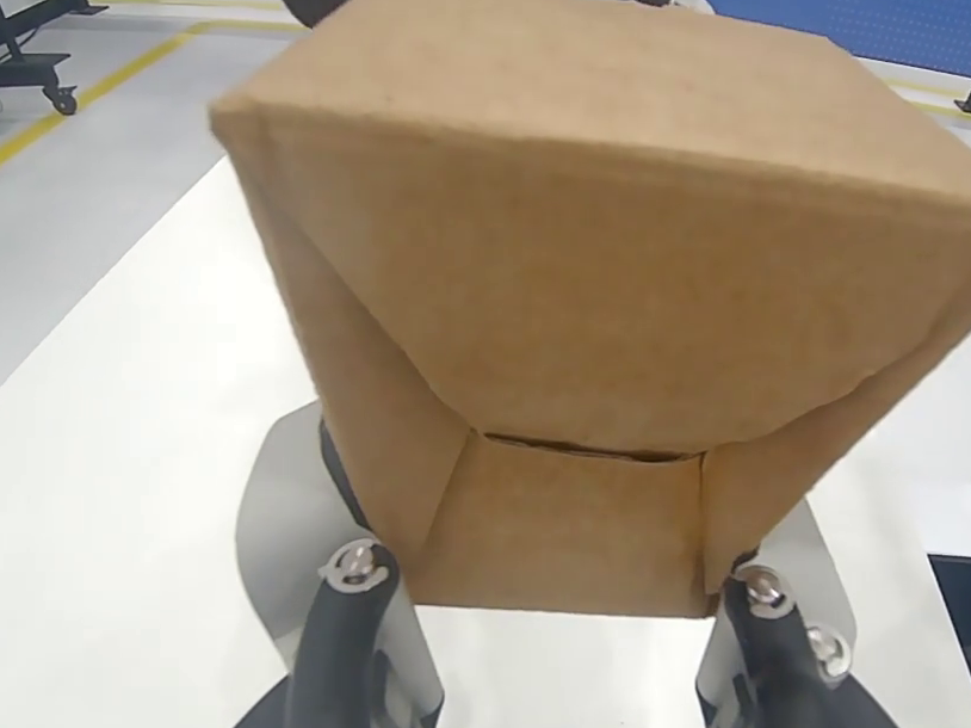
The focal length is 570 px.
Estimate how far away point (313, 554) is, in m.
0.10
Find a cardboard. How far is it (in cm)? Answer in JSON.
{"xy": [606, 269], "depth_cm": 5.4}
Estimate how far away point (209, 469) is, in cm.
32.6
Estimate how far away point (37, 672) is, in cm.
24.5
